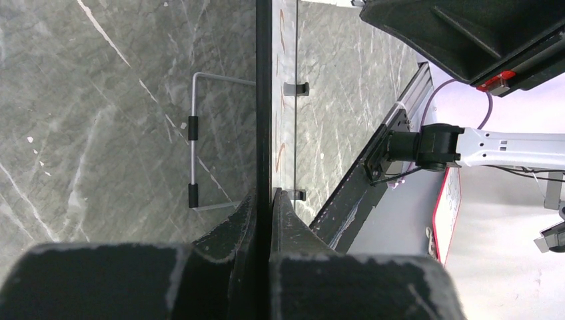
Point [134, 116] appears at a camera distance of 27.6 cm.
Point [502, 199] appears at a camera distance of 110.9 cm.
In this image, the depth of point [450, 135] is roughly 51.6 cm.
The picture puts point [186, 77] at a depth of 30.8 cm.
